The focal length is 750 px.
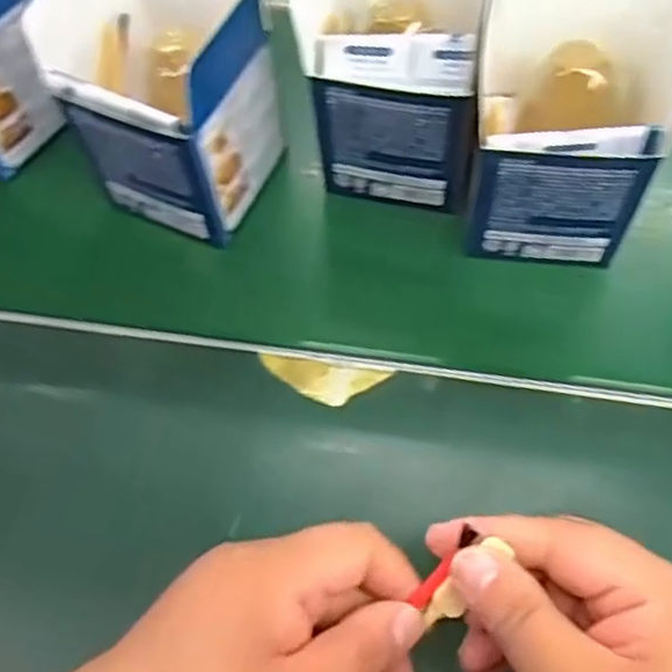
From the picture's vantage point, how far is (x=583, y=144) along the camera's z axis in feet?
1.116

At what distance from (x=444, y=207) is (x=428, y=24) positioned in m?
0.099

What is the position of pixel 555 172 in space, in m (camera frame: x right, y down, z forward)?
(0.104, -0.077, 0.354)

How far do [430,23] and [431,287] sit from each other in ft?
0.557

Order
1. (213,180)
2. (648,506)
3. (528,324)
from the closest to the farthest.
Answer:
(648,506) → (213,180) → (528,324)

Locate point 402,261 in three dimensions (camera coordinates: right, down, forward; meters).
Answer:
(0.044, -0.049, 0.490)

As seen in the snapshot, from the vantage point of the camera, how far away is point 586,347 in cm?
49.5

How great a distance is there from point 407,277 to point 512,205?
129 millimetres

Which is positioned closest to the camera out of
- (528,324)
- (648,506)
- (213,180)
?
(648,506)

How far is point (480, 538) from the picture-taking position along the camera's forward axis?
270mm

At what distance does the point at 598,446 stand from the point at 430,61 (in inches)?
8.19

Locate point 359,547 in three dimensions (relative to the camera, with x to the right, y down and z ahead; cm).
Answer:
(0.9, 7.8, 27.6)

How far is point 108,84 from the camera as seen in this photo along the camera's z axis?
403 millimetres

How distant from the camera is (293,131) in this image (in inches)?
18.27

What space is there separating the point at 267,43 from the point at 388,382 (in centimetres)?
18.7

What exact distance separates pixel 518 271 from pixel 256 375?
0.621 feet

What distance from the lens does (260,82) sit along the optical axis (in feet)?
1.322

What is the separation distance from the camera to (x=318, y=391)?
38.9 cm

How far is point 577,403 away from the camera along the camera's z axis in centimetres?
37.6

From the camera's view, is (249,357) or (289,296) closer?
(249,357)

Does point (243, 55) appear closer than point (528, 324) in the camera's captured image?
Yes

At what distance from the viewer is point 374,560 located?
0.908 feet
